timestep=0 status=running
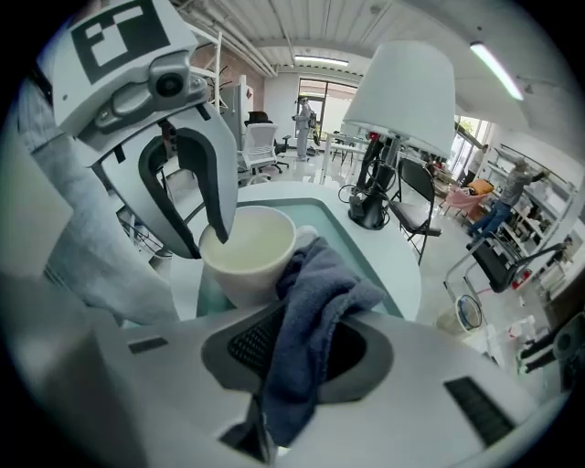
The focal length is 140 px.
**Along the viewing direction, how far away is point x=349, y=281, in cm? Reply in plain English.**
Estimated at 8.5 cm.

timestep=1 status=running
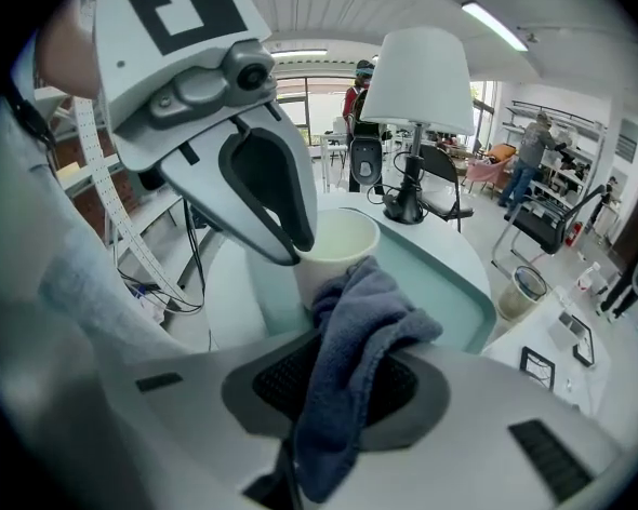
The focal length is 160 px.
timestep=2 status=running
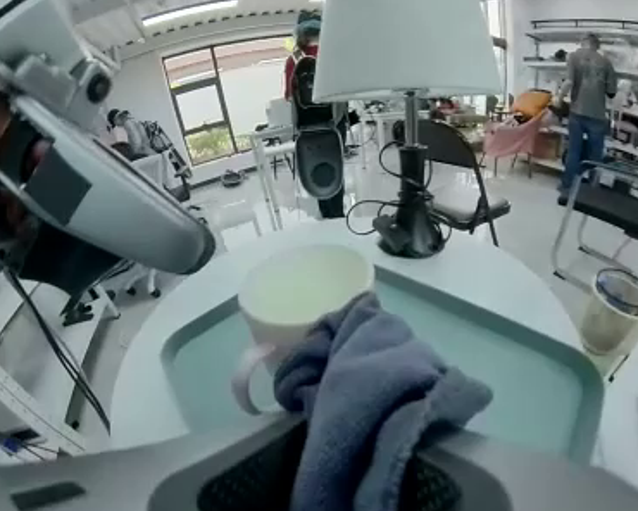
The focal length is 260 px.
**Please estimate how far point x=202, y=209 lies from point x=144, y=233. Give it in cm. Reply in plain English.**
roughly 337.8 cm

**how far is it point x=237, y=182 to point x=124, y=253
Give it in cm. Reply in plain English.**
My estimate is 413.7 cm.

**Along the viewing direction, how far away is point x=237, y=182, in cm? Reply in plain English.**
Approximately 389.2 cm.

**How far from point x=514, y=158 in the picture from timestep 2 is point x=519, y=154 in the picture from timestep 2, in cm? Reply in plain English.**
Roughly 10.2 cm in a straight line.

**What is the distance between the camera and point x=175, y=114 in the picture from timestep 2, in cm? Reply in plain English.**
Approximately 390.3 cm.

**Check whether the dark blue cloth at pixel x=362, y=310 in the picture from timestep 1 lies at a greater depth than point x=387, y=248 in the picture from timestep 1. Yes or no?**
no

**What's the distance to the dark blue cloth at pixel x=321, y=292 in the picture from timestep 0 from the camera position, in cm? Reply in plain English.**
It's 8.0 cm away.

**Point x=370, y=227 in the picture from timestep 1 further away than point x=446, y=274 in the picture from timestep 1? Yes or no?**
no

